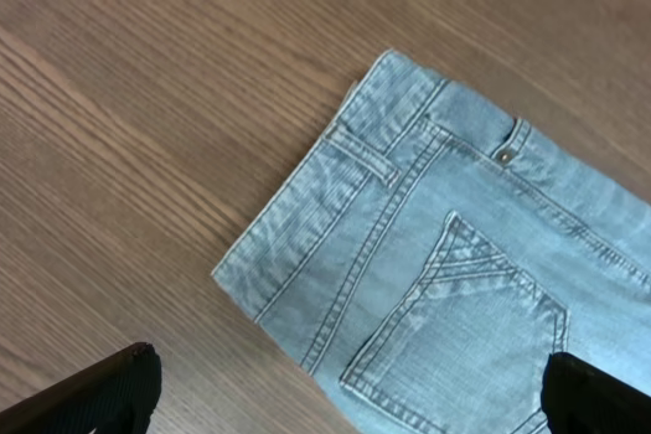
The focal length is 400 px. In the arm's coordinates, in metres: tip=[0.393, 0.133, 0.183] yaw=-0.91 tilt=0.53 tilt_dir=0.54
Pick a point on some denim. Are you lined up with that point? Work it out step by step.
Denim: at (445, 256)
Where the gripper would land: (332, 292)
Offset right in the picture ≈ 0.081 m
Offset up in the picture ≈ 0.026 m
Picture right, in the arm's axes = (cos(yaw), sin(yaw)) = (cos(-0.91), sin(-0.91)) = (0.614, -0.790)
Picture up, in the arm's axes = (-sin(yaw), cos(yaw)) = (0.790, 0.614)
Move = offset right × picture right + offset up × picture up = 0.081 × (0.614, -0.790) + 0.026 × (0.790, 0.614) = (0.070, -0.048) m
New position = tip + move = (0.393, 0.133) + (0.070, -0.048) = (0.463, 0.085) m
Length of the move = √(0.070² + (-0.048)²) = 0.085 m
Lined up (within 0.02 m)? 0.085 ≥ 0.02, so no
